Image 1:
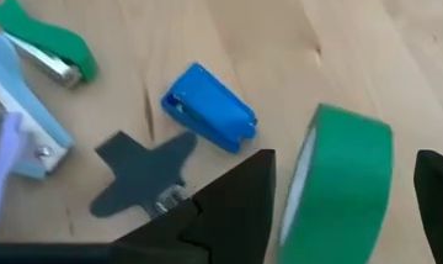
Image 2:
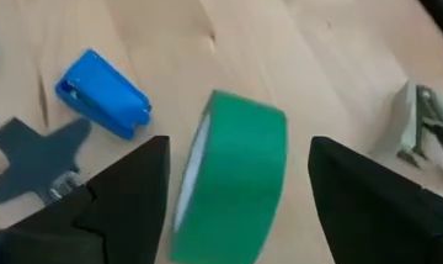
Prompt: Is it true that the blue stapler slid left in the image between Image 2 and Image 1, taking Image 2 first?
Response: no

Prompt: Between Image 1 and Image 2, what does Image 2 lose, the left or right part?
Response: left

